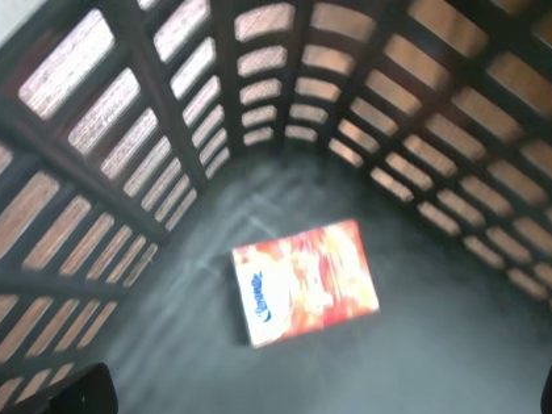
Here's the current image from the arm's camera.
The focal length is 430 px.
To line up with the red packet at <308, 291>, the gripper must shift left.
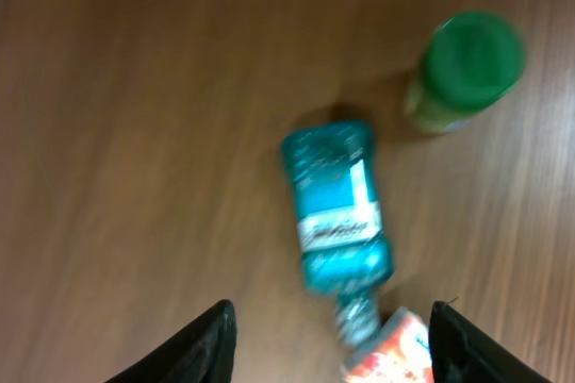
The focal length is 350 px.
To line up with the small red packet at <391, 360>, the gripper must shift right.
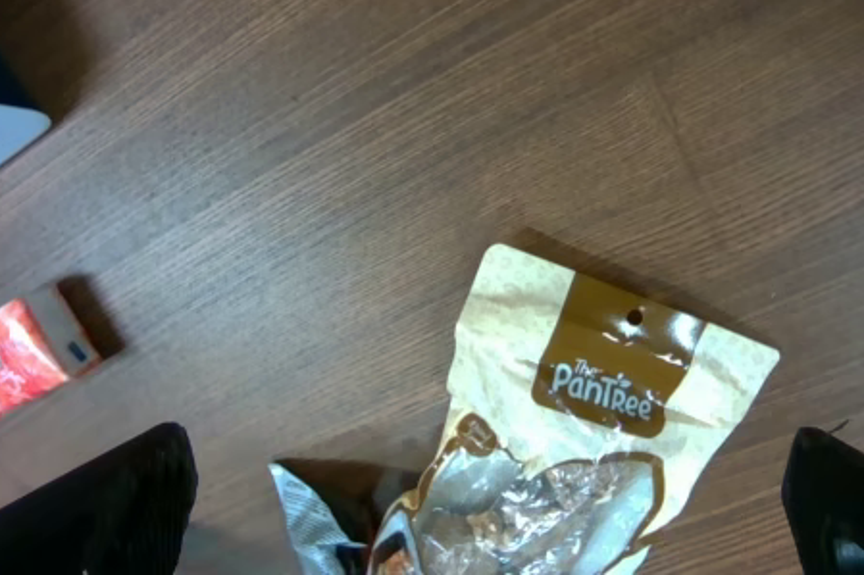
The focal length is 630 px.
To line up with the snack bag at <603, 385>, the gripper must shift right.
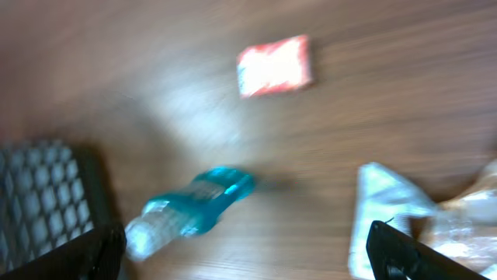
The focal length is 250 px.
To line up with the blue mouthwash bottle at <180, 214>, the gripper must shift left.
